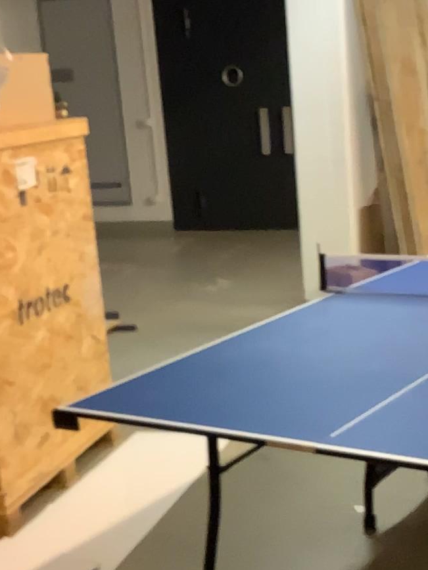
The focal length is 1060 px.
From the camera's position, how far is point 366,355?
2.78 m

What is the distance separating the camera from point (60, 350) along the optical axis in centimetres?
414

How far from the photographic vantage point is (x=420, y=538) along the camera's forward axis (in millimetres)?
3385

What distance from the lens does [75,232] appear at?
426 cm

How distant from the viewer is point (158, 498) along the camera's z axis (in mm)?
3871

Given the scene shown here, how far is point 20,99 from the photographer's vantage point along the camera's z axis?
4.04 meters

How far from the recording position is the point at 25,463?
3921 mm
